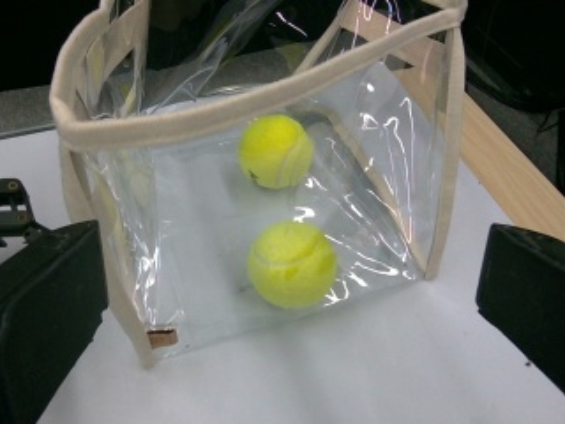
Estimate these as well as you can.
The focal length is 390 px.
Does the tennis ball located at (292, 260) surpass 10 centimetres in width? Return a boolean.

False

Pick the farther one: the tennis ball located at (292, 260) or the bag.

The bag is deeper.

From the bag located at (364, 83), how far is the tennis ball located at (292, 260)? Measure in centimetres.

Roughly 28.6 centimetres.

